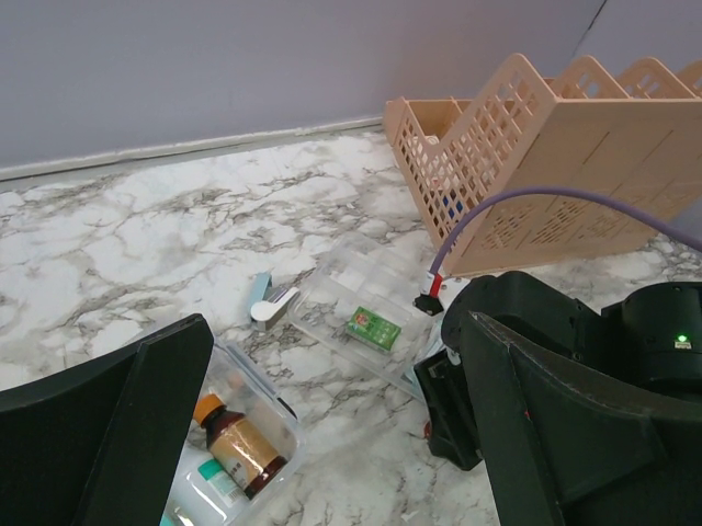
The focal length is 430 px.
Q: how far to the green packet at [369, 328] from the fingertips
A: I'd put it at 34.7 centimeters.
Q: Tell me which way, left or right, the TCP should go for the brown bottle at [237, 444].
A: From what I can see, left.
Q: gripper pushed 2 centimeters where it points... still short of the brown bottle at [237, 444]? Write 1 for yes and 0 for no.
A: 1
